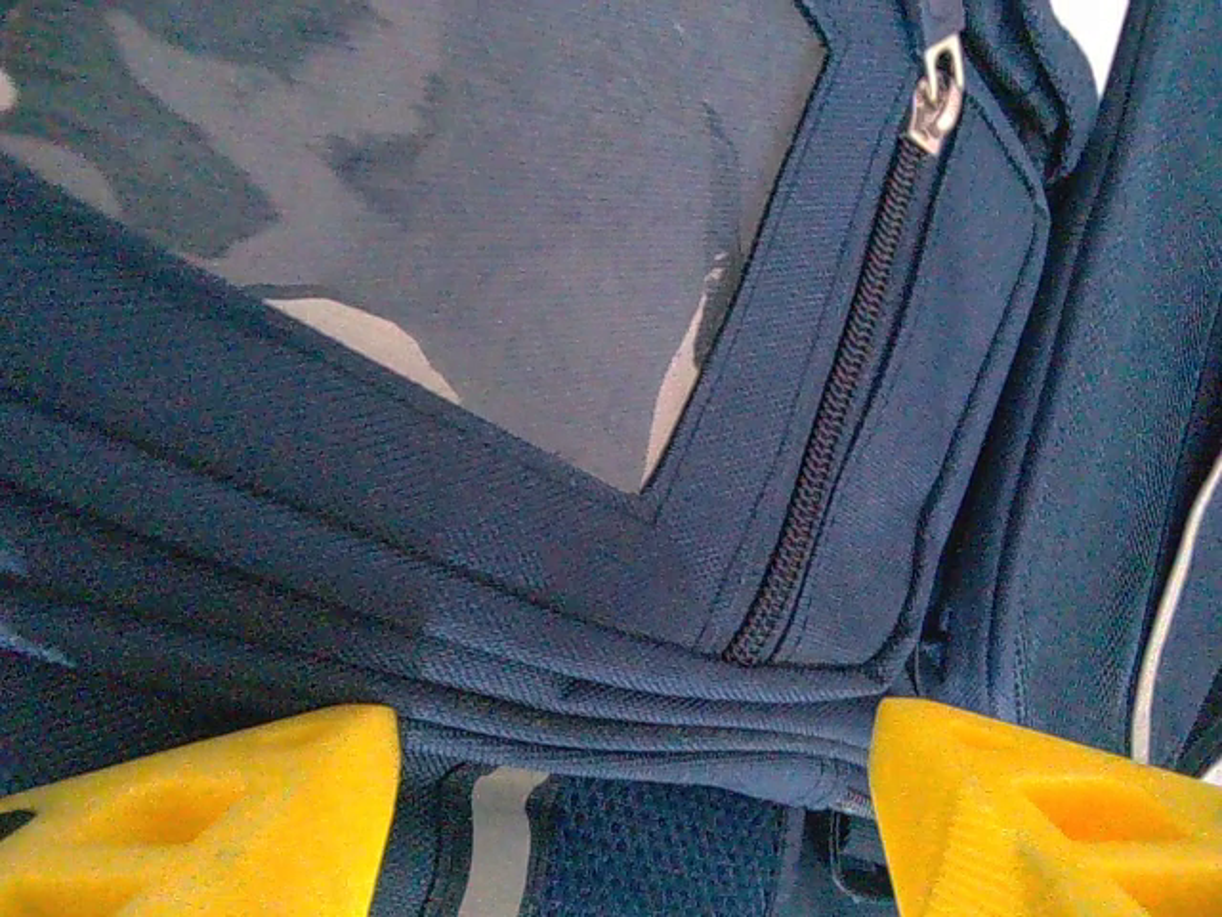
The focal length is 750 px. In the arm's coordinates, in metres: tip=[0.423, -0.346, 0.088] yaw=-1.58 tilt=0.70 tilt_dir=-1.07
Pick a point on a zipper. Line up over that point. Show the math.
Zipper: pixel (841, 381)
Spot straight below the gripper: (590, 714)
Gap right in the image ≈ 0.052 m
Gap up in the image ≈ 0.043 m
Image right, in the arm's axes = (cos(yaw), sin(yaw)) = (cos(-1.58), sin(-1.58)) = (-0.009, -1.000)
Image up, in the arm's axes = (-sin(yaw), cos(yaw)) = (1.000, -0.009)
Move = gap right × image right + gap up × image up = 0.052 × (-0.009, -1.000) + 0.043 × (1.000, -0.009) = (0.043, -0.052) m
Target = tip + move = (0.423, -0.346) + (0.043, -0.052) = (0.466, -0.398) m
Length of the move = √(0.043² + (-0.052)²) = 0.067 m
Lined up to begin with (within 0.02 m)? 0.067 ≥ 0.02, so no
